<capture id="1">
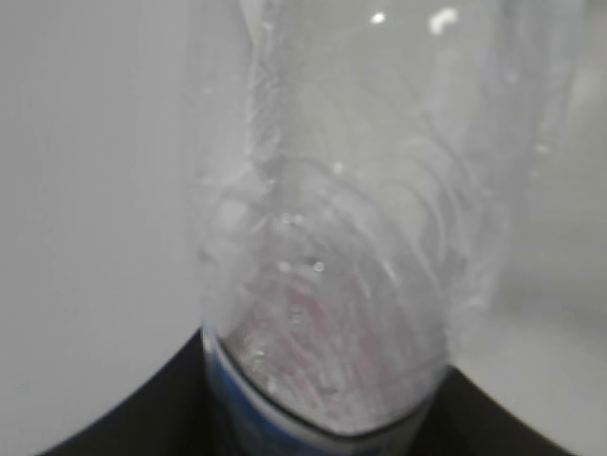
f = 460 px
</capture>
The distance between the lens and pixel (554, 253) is 24 cm.
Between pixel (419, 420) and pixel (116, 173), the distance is 28 cm.
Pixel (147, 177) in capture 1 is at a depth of 32 cm.
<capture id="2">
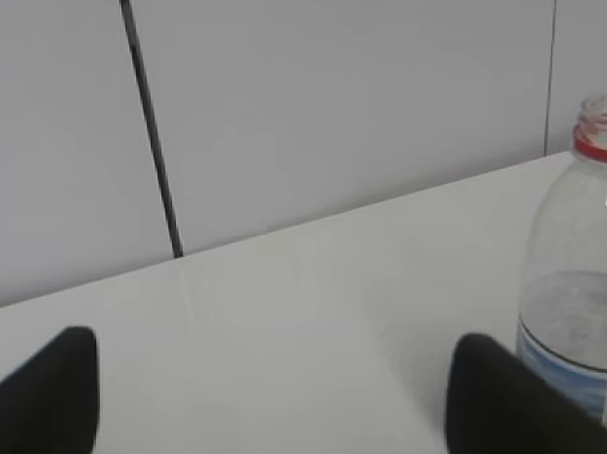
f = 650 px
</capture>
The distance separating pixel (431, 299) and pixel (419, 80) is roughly 21 cm.
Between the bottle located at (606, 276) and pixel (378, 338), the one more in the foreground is the bottle located at (606, 276).
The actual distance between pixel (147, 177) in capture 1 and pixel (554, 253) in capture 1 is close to 25 cm.
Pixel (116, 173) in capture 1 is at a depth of 31 cm.
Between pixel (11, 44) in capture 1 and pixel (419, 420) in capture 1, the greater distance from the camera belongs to pixel (11, 44) in capture 1.
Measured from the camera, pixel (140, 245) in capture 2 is 58 cm away.
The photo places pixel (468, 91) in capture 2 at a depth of 63 cm.
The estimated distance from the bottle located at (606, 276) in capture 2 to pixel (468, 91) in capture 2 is 39 cm.
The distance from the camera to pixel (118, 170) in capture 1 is 31 cm.
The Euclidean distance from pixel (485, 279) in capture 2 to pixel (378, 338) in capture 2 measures 11 cm.
